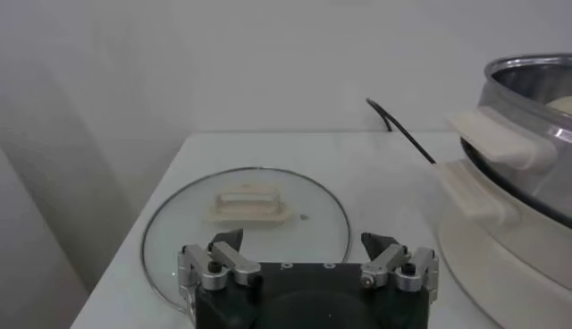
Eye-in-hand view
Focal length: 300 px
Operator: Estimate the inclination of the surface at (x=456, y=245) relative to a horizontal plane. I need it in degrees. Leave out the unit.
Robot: 89
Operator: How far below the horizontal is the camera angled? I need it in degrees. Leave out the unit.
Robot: 34
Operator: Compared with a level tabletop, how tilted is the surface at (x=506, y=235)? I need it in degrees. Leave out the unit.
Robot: 78
